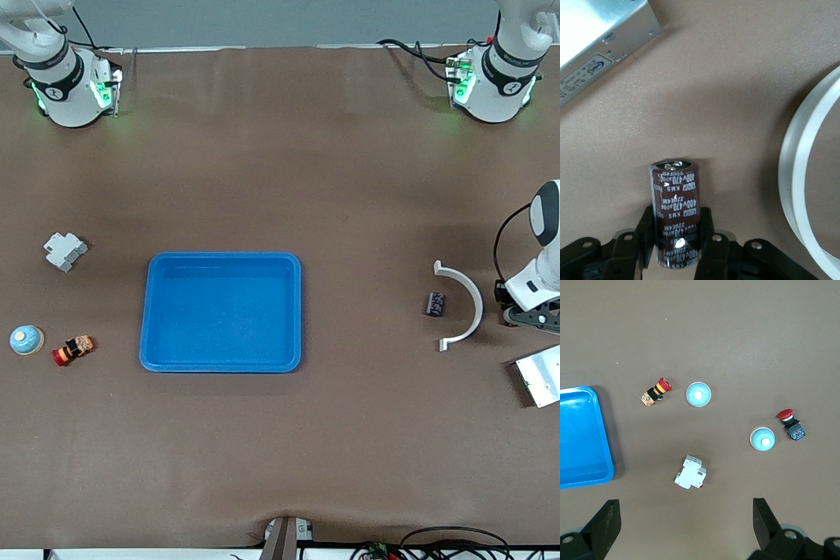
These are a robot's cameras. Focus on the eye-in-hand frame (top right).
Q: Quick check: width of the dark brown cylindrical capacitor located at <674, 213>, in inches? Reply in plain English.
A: In reality, the dark brown cylindrical capacitor located at <674, 213> is 1.1in wide.
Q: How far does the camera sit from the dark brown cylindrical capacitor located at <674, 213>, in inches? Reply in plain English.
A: The distance between the lens and the dark brown cylindrical capacitor located at <674, 213> is 5.1in.
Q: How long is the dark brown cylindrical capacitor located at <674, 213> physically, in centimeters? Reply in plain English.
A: Physically, the dark brown cylindrical capacitor located at <674, 213> is about 6.5cm in length.
